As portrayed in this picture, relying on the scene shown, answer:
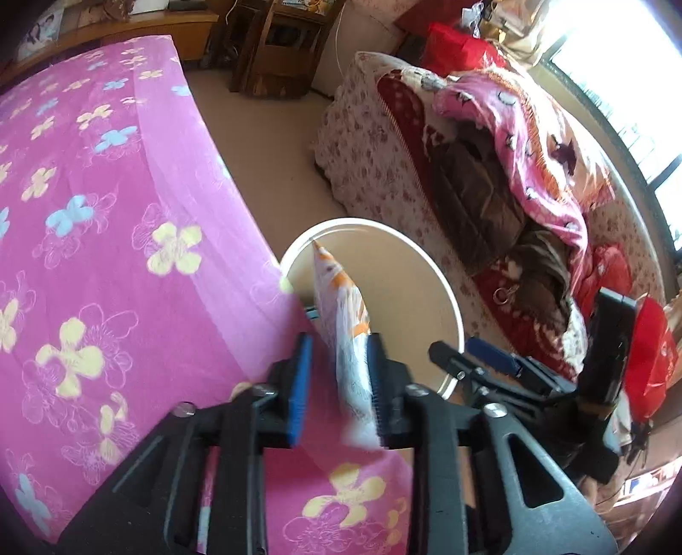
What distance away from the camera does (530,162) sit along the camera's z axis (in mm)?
446

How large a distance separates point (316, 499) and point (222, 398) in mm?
76

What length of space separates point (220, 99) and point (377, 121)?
2.712 ft

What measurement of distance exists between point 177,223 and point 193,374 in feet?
0.312

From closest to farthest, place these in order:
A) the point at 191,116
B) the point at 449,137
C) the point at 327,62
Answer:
the point at 191,116 < the point at 449,137 < the point at 327,62

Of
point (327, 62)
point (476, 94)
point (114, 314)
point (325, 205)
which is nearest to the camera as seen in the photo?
point (114, 314)

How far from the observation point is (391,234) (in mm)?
361

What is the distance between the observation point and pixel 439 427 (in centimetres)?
6.0

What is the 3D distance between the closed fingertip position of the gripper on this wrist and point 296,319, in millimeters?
36

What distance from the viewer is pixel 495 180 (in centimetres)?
46.7

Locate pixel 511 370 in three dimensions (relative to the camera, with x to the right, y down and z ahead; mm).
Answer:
(155, 81, 186)

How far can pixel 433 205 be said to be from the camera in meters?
0.537

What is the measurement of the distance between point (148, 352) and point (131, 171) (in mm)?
139

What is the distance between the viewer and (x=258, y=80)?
925 millimetres

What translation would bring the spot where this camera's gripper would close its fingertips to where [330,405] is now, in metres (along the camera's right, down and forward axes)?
(-0.004, 0.038, 0.007)

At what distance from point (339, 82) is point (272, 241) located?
1.110m

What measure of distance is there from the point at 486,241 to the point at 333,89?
1.289m

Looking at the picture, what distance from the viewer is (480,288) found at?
515mm

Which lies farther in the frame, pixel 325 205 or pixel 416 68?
pixel 325 205

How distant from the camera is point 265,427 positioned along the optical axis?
0.219 ft

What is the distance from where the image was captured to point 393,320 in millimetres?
449

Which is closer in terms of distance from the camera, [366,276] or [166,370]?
[166,370]

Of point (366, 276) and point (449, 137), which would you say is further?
point (449, 137)

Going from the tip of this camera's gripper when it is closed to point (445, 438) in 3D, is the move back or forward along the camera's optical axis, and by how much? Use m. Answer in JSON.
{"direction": "back", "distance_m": 0.075}

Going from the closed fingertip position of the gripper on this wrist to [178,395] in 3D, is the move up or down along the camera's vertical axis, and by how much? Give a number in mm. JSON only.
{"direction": "down", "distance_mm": 23}

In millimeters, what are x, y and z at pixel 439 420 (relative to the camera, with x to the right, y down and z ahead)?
(29, 40, 63)

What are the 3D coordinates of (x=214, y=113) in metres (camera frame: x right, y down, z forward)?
(-0.520, -0.698, 0.858)
